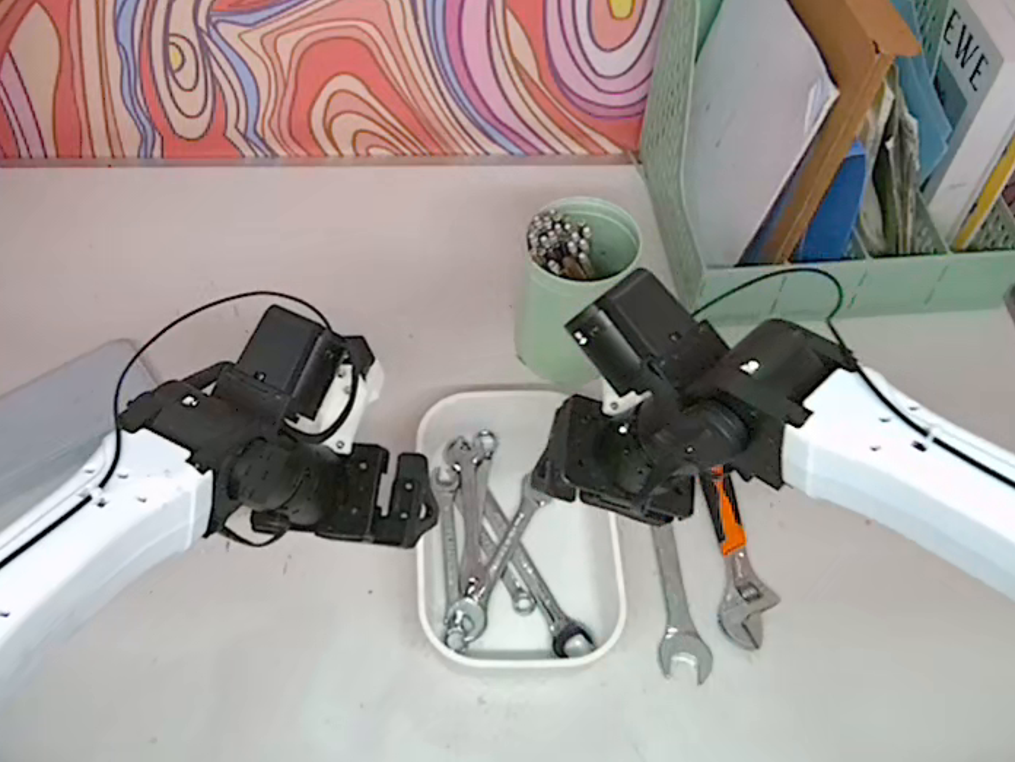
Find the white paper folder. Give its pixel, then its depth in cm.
(767, 73), 93.9 cm
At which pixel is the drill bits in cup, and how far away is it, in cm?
(562, 245), 93.0 cm
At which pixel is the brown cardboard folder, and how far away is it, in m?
(852, 21), 0.865 m
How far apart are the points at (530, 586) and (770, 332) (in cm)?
40.0
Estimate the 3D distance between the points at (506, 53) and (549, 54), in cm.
4.6
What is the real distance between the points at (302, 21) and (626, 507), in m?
0.64
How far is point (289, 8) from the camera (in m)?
1.11
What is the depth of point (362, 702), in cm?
85.2
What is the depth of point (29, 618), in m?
0.47
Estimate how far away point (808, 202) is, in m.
0.96
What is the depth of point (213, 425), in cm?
60.6
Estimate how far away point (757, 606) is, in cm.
89.3
